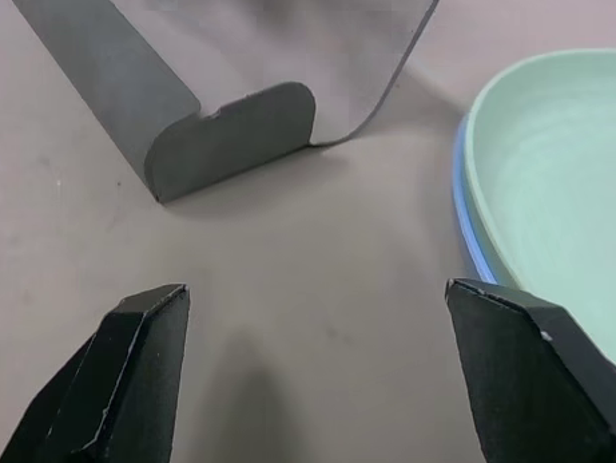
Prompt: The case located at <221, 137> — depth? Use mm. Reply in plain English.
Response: Approximately 151 millimetres.

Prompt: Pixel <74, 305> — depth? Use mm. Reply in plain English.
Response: Approximately 124 millimetres.

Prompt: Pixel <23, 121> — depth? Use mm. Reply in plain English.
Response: Approximately 162 millimetres.

